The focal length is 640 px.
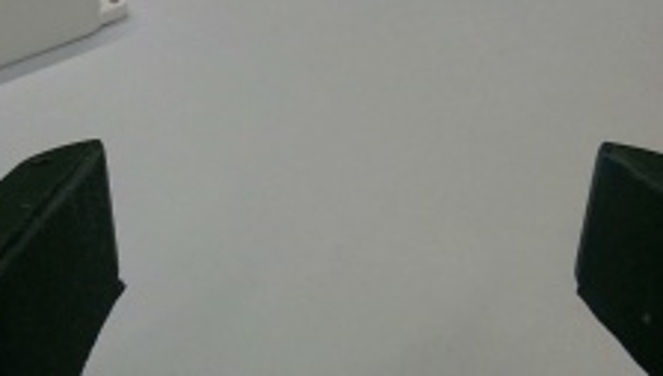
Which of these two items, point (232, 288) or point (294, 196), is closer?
point (232, 288)

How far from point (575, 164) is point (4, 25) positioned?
245 millimetres

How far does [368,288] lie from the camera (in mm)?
204

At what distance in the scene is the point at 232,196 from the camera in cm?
23.2

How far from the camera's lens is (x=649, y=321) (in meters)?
0.091

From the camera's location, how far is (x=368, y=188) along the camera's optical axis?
0.789 ft

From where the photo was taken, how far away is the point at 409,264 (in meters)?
0.212

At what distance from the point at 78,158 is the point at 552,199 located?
7.42 inches

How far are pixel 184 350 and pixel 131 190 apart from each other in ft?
0.242

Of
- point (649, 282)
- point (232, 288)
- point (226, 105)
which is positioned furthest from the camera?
point (226, 105)

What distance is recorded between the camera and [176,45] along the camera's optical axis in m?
0.309

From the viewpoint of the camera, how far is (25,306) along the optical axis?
0.074m

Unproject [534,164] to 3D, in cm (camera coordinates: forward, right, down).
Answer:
(25.7, 7.9, -0.9)

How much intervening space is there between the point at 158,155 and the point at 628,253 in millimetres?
189

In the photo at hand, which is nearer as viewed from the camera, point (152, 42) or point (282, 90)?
point (282, 90)

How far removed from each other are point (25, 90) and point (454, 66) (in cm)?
19.5

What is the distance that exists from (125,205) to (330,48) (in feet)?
0.449

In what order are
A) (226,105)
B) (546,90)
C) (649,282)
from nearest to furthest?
1. (649,282)
2. (226,105)
3. (546,90)

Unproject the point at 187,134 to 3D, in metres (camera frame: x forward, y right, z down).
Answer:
(0.257, -0.058, -0.021)

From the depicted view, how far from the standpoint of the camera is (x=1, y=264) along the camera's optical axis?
7.0cm

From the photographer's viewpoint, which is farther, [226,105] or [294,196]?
[226,105]

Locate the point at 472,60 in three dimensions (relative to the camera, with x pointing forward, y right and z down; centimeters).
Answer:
(31.5, 6.7, -6.1)

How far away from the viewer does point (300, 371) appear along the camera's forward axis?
0.179 meters
